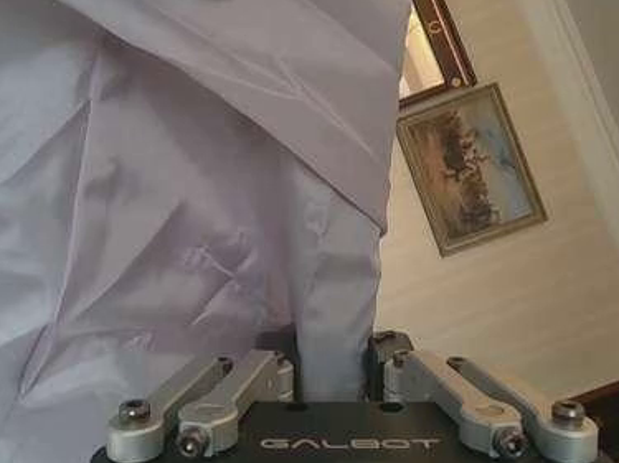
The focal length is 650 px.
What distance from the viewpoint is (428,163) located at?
3.607 m

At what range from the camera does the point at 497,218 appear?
3604 millimetres

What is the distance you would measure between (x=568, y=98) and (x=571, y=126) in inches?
6.20

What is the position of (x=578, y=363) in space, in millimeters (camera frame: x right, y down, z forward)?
(1477, 724, 3617)

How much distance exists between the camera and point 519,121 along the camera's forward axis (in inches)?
141.47

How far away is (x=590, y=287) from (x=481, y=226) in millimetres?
684

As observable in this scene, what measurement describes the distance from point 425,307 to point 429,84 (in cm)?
123.8

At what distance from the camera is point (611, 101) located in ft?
11.361

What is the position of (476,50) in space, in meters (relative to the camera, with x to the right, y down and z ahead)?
(0.933, -1.021, 3.592)

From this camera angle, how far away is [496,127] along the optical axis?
358.6 centimetres

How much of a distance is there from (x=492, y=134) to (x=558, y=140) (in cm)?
36.8

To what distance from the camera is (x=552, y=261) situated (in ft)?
11.837

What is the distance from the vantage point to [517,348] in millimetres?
3629

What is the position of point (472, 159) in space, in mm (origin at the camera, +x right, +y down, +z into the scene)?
(905, -406, 3595)

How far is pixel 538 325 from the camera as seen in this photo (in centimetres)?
362.1

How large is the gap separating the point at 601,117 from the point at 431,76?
96.5 centimetres

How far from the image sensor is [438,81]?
3552 millimetres
